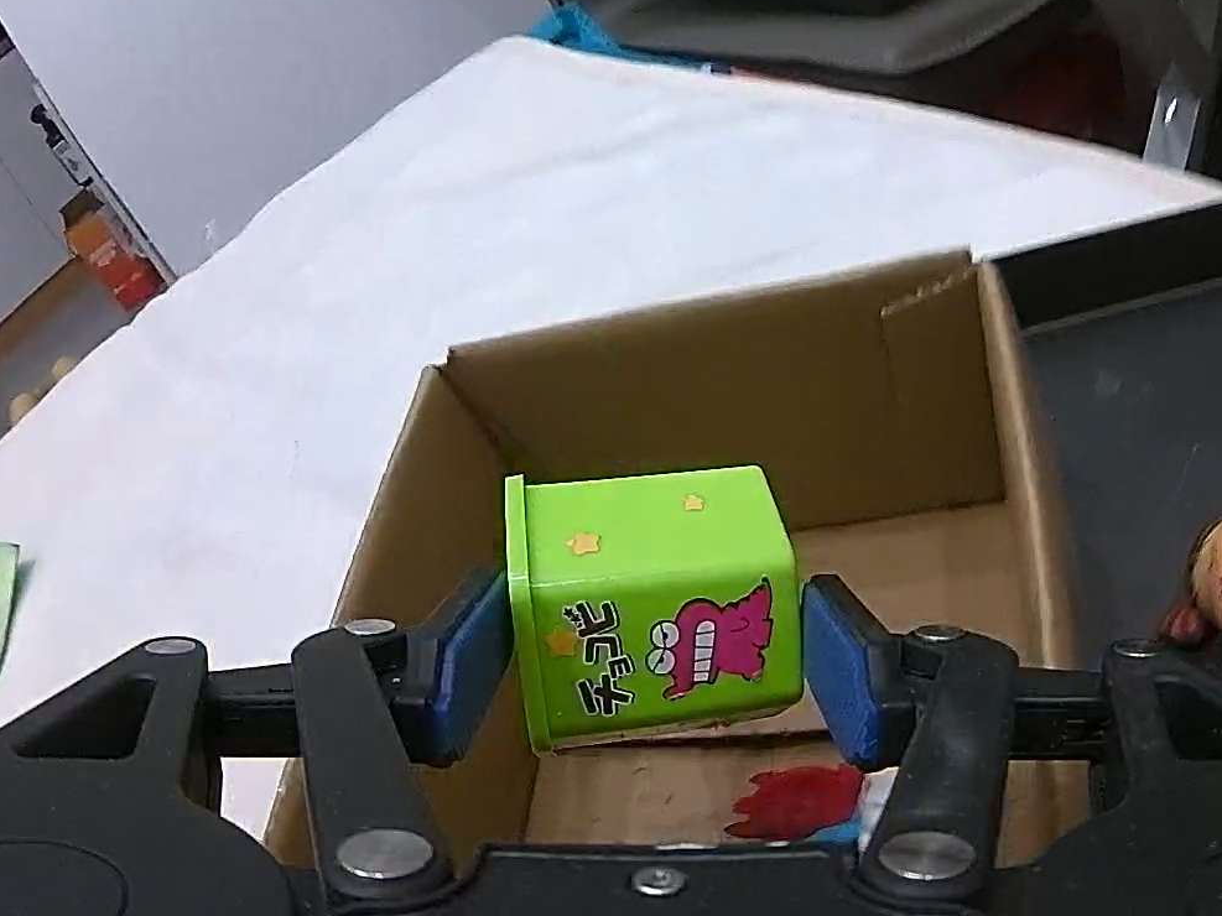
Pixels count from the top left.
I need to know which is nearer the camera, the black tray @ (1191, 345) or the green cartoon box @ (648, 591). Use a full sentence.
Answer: For the black tray @ (1191, 345) versus the green cartoon box @ (648, 591), closer to the camera is the green cartoon box.
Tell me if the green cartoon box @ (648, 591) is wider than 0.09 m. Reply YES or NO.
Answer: NO
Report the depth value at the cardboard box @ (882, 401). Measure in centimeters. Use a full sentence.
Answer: In this image, the depth of the cardboard box @ (882, 401) is roughly 23.7 cm.
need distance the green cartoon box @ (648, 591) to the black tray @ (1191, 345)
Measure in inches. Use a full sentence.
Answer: The Euclidean distance from the green cartoon box @ (648, 591) to the black tray @ (1191, 345) measures 9.1 in.
